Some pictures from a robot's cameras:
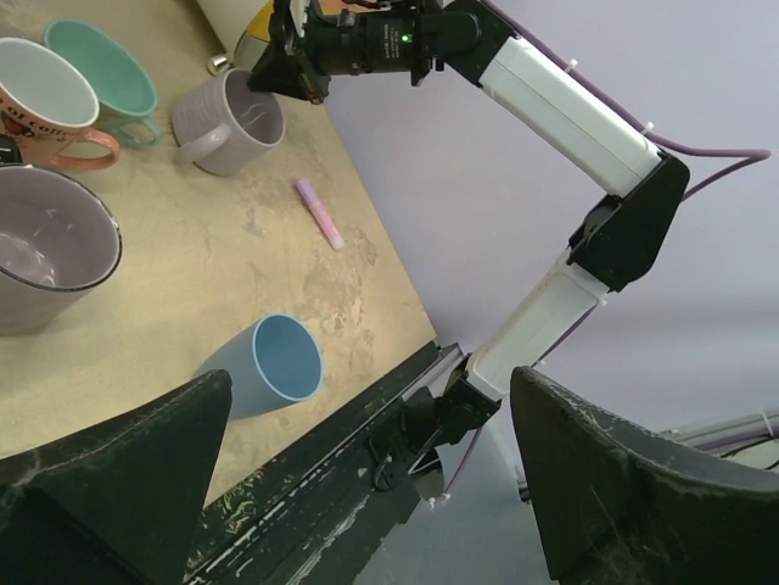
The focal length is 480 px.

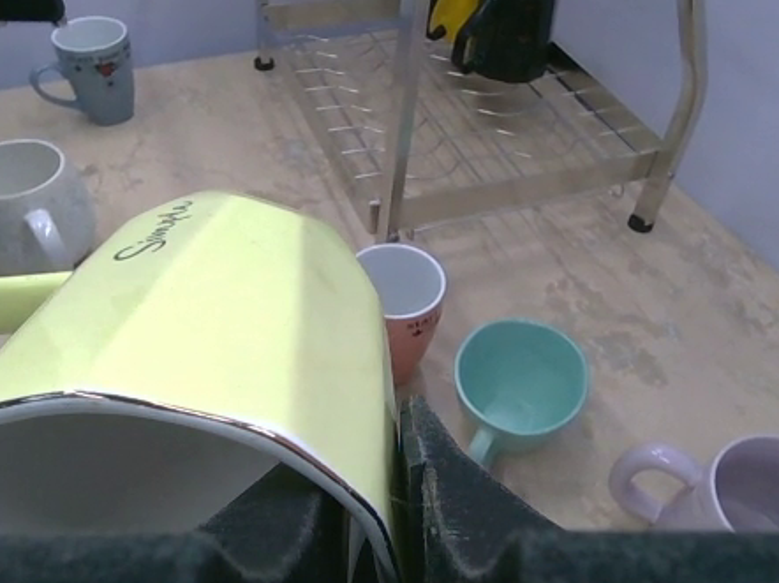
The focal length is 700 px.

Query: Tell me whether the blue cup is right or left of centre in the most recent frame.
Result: right
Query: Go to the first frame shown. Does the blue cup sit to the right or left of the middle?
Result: left
